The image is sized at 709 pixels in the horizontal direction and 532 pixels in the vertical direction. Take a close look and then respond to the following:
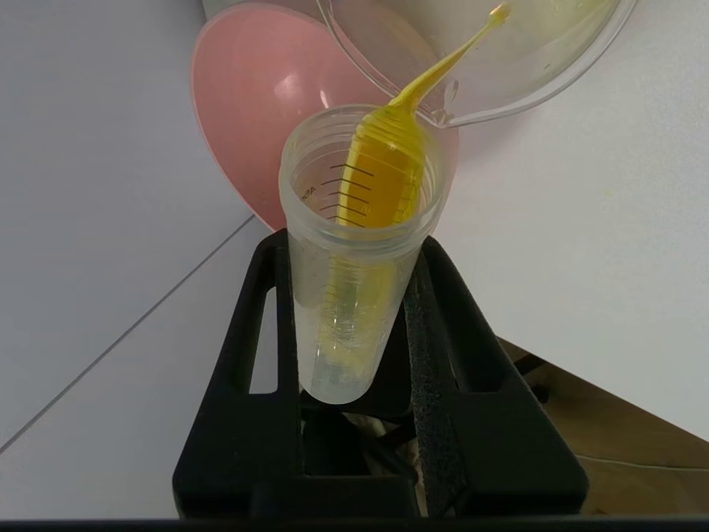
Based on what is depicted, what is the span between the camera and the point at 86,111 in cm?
26.4

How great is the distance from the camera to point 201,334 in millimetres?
457

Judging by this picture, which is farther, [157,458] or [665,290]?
[157,458]

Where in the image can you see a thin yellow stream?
[446,62]

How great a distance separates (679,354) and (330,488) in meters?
0.297

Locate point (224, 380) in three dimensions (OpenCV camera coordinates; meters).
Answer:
(-0.022, 0.020, 0.081)

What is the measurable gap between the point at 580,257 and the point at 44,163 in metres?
0.310

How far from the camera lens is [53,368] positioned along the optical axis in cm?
31.5

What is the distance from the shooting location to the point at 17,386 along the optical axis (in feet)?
0.969

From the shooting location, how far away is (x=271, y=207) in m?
0.299

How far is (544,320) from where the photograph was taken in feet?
1.102

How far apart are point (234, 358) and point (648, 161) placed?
217 mm

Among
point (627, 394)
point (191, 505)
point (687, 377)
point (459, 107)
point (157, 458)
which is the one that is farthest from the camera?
point (157, 458)

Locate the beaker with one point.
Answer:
(505, 81)

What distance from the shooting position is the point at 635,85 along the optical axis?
207mm

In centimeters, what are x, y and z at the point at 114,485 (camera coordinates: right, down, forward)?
(-22.3, 20.3, 42.0)

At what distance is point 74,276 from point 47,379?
0.079m

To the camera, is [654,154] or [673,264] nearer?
[654,154]

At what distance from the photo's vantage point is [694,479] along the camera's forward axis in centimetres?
179.6
